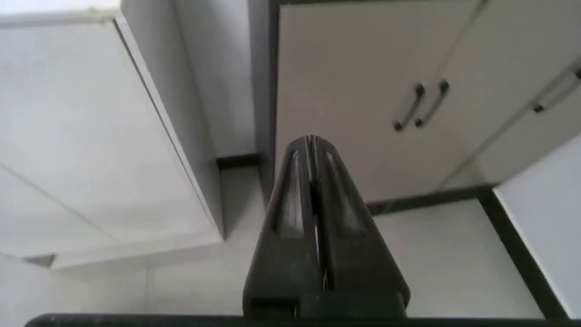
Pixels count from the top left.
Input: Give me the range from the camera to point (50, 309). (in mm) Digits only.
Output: 851
